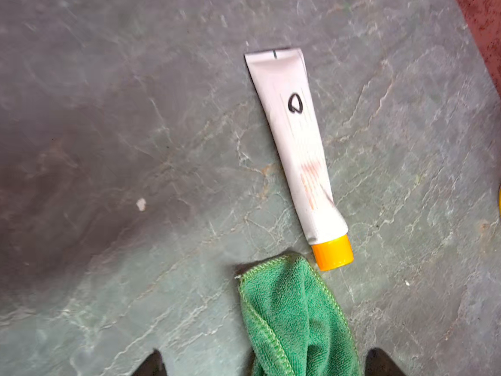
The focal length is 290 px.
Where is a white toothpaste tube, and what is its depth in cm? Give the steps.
Position in the image: (276, 67)
Opposite edges: (271, 50), (343, 265)
Size in the image = √((343 - 271)² + (265 - 50)²) = 227 px
True size ≈ 17.2 cm
Depth = focal length × true size / size in the image = 290 × 17.2 / 227 = 22.0 cm
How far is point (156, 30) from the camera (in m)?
0.213
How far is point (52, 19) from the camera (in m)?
0.187
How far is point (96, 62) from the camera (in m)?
0.192
